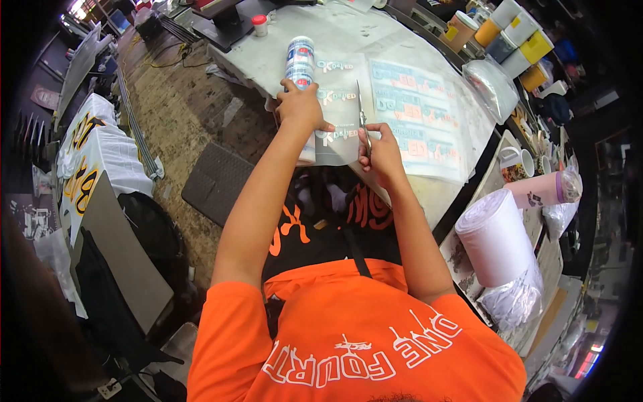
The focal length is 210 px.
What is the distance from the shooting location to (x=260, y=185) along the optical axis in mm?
279

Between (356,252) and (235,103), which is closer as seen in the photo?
(356,252)

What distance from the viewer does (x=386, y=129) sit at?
0.372m

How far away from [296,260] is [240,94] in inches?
48.96

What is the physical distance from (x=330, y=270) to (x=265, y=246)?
0.791ft

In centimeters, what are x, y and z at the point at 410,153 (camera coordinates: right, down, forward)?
(20.1, -10.0, 43.9)

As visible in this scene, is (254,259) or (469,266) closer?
(254,259)

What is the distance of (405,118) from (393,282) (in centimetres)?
40.4

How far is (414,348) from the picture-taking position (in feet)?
0.641

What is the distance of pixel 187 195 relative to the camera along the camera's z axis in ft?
2.350

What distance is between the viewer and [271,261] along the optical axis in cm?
54.7

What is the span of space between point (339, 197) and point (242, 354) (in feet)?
3.084

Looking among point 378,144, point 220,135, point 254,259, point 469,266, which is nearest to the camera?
point 254,259

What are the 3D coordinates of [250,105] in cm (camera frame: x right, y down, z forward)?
(-49.4, -62.7, 126.6)

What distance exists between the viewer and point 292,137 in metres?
0.304

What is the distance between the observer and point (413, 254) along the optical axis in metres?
0.331

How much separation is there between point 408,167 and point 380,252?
233 millimetres

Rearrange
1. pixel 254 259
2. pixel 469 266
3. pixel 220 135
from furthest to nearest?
pixel 220 135 → pixel 469 266 → pixel 254 259

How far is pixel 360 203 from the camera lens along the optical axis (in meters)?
0.633

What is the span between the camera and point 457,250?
0.419 meters

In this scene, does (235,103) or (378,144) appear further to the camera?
(235,103)

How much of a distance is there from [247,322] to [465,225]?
430mm

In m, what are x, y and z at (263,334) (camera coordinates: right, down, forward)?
(-0.074, 0.172, 0.210)
